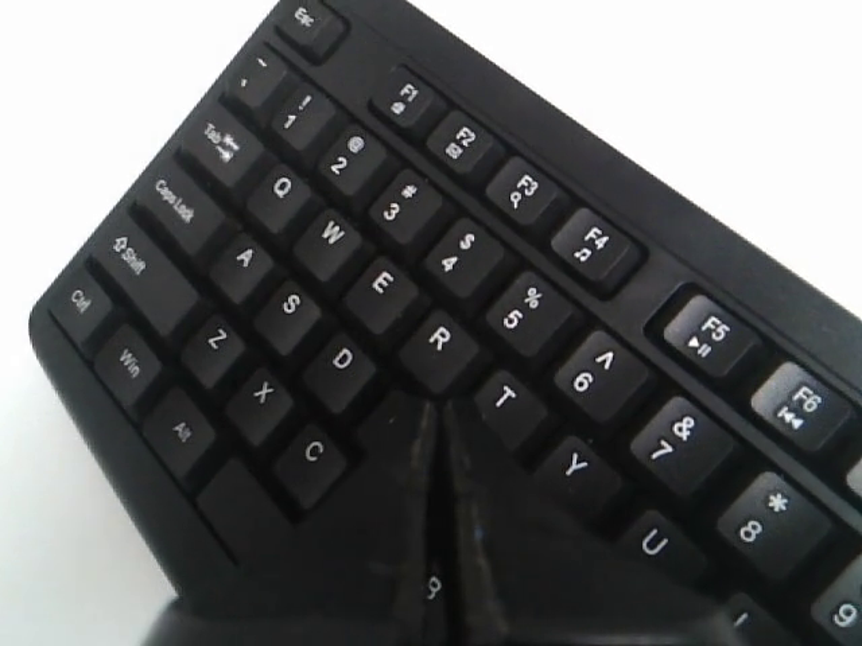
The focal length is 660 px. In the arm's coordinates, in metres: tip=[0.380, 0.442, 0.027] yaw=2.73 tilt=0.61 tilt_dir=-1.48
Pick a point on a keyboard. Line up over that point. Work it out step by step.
Keyboard: pixel (372, 222)
Spot straight below the gripper: (464, 473)
Gap right in the image ≈ -0.023 m
Gap up in the image ≈ 0.055 m
Image right, in the arm's axes = (cos(yaw), sin(yaw)) = (cos(2.73), sin(2.73)) = (-0.916, 0.400)
Image up, in the arm's axes = (-sin(yaw), cos(yaw)) = (-0.400, -0.916)
Move = gap right * image right + gap up * image up = -0.023 * (-0.916, 0.400) + 0.055 * (-0.400, -0.916) = (-0.001, -0.060) m
New position = tip + move = (0.380, 0.442) + (-0.001, -0.060) = (0.379, 0.382) m
Distance to move = sqrt((-0.001)^2 + (-0.060)^2) = 0.060 m
Lined up before moving (within 0.02 m)? 0.060 >= 0.02, so no
